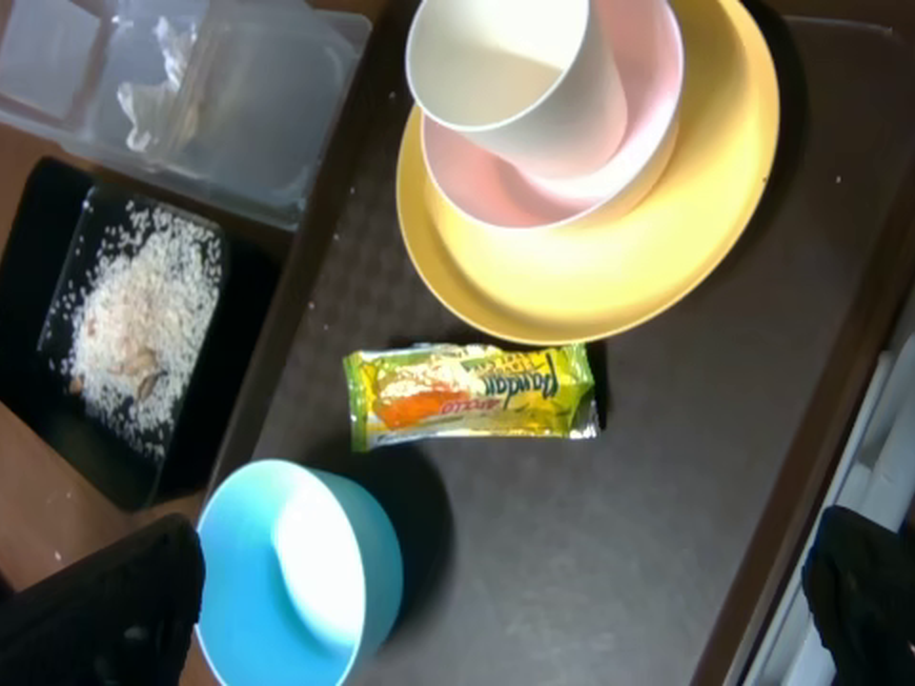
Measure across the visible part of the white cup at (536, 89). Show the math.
Actual size: about 7.9 cm
Edge pixels: (412, 89), (622, 89)
Size in pixels = 622 - 412 = 210 px
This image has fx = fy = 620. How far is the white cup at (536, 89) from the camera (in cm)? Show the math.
Distance from the camera = focal length * actual size / size in pixels = 620 * 7.9 / 210 = 23.3 cm
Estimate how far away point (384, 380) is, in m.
0.324
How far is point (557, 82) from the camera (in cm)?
20.2
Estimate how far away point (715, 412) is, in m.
0.255
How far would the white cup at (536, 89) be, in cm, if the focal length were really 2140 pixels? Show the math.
Distance from the camera = focal length * actual size / size in pixels = 2140 * 7.9 / 210 = 80.5 cm
